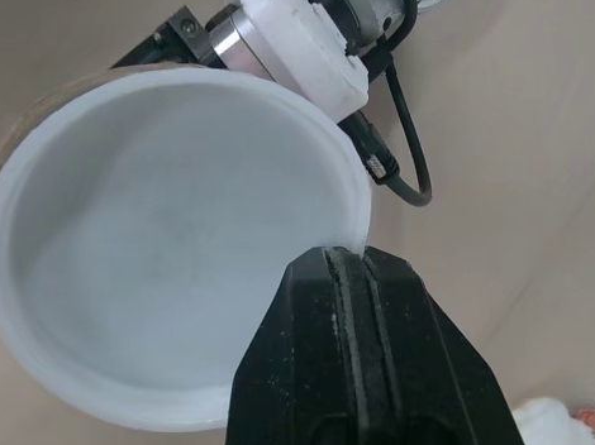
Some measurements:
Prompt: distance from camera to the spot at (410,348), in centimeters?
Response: about 6.4 cm

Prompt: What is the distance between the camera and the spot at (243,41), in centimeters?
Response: about 16.0 cm

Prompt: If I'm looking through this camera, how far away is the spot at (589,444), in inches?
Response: about 13.3 in

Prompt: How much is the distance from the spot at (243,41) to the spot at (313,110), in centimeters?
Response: about 8.1 cm

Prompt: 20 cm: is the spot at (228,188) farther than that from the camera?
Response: no

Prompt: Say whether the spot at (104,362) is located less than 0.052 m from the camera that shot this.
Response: no

